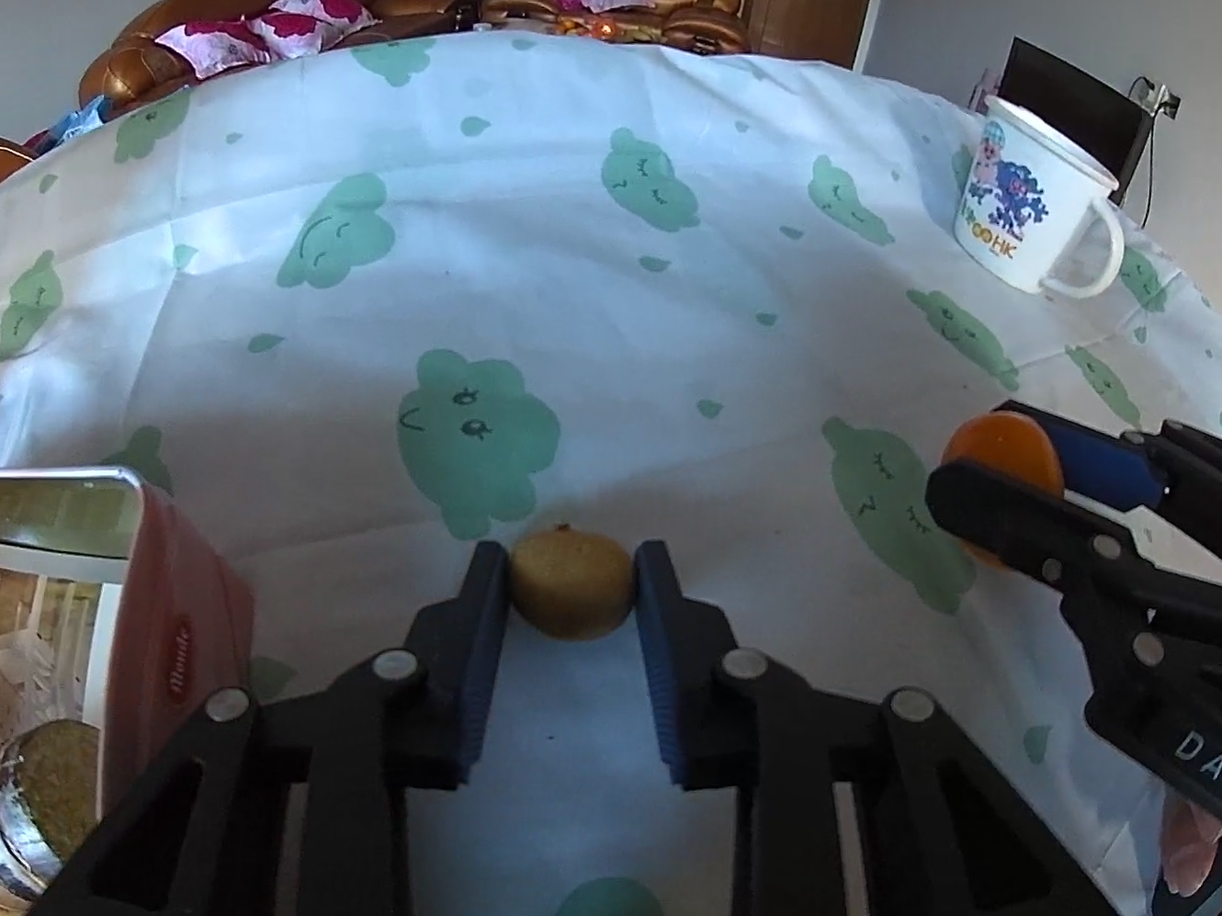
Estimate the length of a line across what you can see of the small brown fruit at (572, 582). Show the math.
Physical size ~ 2.2 cm
Edges: (572, 529), (572, 639)
Apparent size = 639 - 529 = 110 px
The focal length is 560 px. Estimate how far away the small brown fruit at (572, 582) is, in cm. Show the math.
Distance = focal length * physical size / apparent size = 560 * 2.2 / 110 = 11.2 cm
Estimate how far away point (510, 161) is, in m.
0.243
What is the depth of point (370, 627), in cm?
11.8
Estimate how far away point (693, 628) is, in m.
0.088
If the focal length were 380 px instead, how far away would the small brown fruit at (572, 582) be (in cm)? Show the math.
Distance = focal length * physical size / apparent size = 380 * 2.2 / 110 = 7.6 cm
